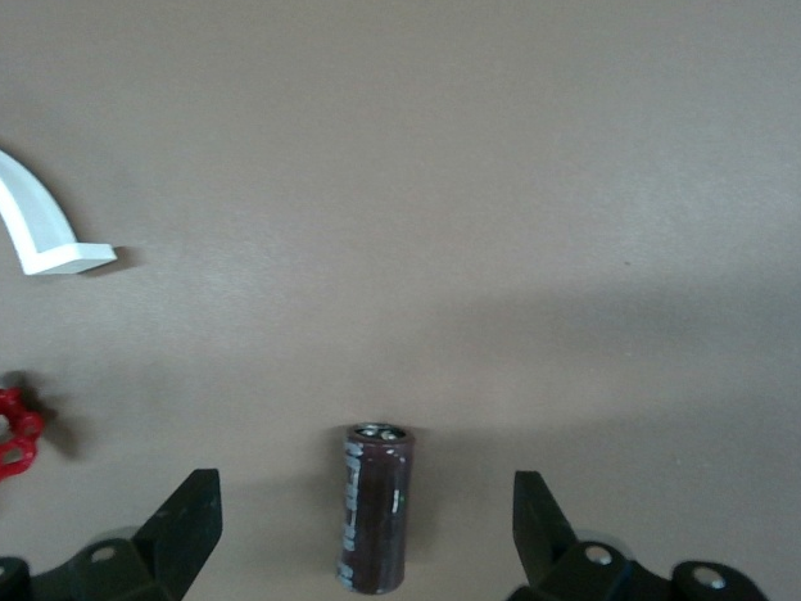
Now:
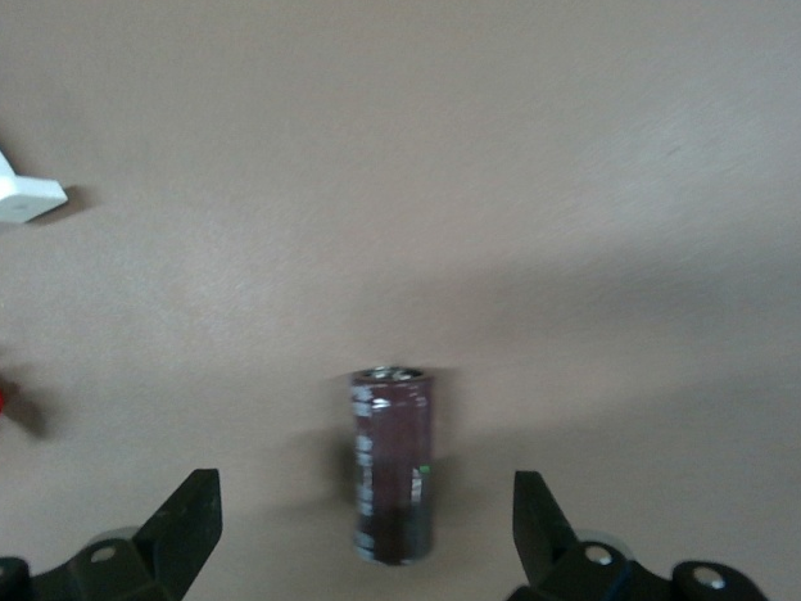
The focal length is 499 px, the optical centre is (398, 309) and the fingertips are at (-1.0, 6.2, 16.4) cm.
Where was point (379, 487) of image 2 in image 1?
[361, 528]
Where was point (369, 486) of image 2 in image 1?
[353, 526]
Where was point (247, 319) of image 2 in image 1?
[259, 372]
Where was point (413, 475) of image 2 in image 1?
[391, 520]
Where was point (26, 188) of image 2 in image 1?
[86, 252]
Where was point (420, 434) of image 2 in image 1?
[400, 487]
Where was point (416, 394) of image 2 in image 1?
[399, 455]
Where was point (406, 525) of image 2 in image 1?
[382, 561]
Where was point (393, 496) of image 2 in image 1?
[373, 537]
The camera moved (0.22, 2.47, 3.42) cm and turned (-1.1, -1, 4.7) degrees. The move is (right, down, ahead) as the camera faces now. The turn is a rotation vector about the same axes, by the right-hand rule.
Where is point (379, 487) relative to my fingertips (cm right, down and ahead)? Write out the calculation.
Match in image 1: (361, 528)
Lens distortion: small
With the camera's turn undone = (361, 528) rotated by (1.1, 1, -4.7) degrees = (388, 518)
Parallax in y = 518 - 487 = 31 px
Pixels from centre = 518 - 309 = 209 px
Depth = (focal length * move down - pixels from centre * move ahead) / parallax = (499 * 2.47 - 209 * 3.42) / 31 = (1232.53 - 714.78) / 31 = 517.75 / 31 = 16.7 cm
Right of the camera = (x - centre x) * depth / focal length = (379 - 398) * 16.7 / 499 = -0.6 cm
Down from the camera = (y - centre y) * depth / focal length = (487 - 309) * 16.7 / 499 = 6.0 cm
From the fingertips = (right, down, depth) - fingertips = (-0.6, 6.0, 16.7) - (-1.0, 6.2, 16.4) = (0.4, -0.2, 0.3) cm
Would the fingertips close on that exact spot? yes
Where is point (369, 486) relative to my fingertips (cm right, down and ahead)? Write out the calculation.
Match in image 1: (353, 526)
Lens distortion: small
With the camera's turn undone = (353, 526) rotated by (1.1, 1, -4.7) degrees = (379, 517)
Parallax in y = 517 - 486 = 31 px
Pixels from centre = 517 - 309 = 208 px
Depth = (focal length * move down - pixels from centre * move ahead) / parallax = (499 * 2.47 - 208 * 3.42) / 31 = (1232.53 - 711.36) / 31 = 521.17 / 31 = 16.8 cm
Right of the camera = (x - centre x) * depth / focal length = (369 - 398) * 16.8 / 499 = -1.0 cm
Down from the camera = (y - centre y) * depth / focal length = (486 - 309) * 16.8 / 499 = 6.0 cm
From the fingertips = (right, down, depth) - fingertips = (-1.0, 6.0, 16.8) - (-1.0, 6.2, 16.4) = (0.0, -0.2, 0.4) cm
Would the fingertips close on that exact spot? yes
